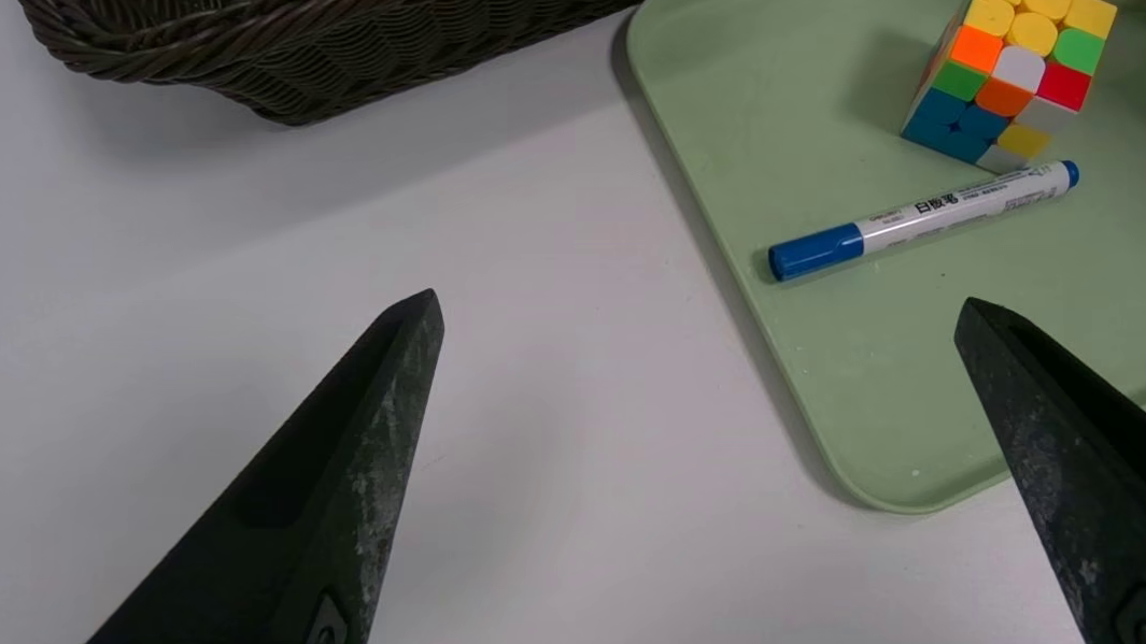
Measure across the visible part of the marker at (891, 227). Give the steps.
Physical size ≈ 14.5 cm
Edge pixels: (771, 265), (1077, 171)
Size in the image = √((1077 - 771)² + (265 - 171)²) = 320 px
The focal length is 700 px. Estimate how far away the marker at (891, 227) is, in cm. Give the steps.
Distance from the camera = focal length · physical size / size in the image = 700 · 14.5 / 320 = 31.7 cm
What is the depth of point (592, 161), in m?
0.324
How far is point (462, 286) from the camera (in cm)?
30.7
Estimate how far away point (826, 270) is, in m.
0.308
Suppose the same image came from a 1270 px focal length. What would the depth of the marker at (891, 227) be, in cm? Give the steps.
Distance from the camera = focal length · physical size / size in the image = 1270 · 14.5 / 320 = 57.5 cm
